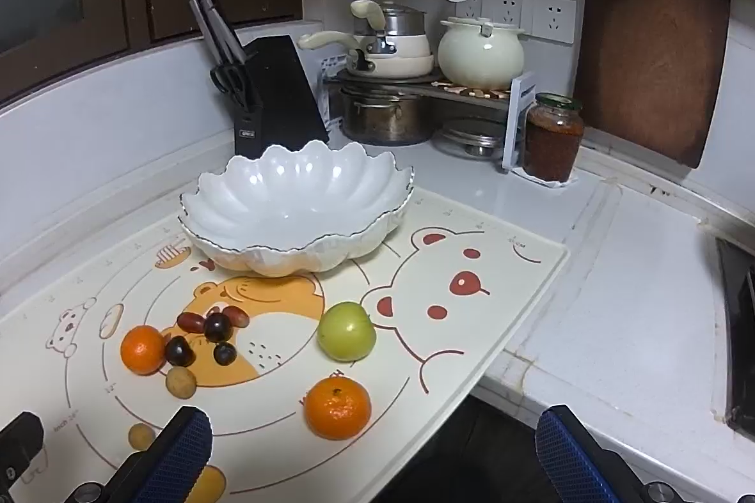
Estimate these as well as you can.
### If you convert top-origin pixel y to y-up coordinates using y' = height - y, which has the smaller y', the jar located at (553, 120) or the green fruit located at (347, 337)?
the green fruit

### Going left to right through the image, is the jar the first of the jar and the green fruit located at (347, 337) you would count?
no

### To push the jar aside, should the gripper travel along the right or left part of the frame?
right

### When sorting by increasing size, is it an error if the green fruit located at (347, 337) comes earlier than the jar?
no

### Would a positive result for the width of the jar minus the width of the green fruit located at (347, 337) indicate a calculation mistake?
no

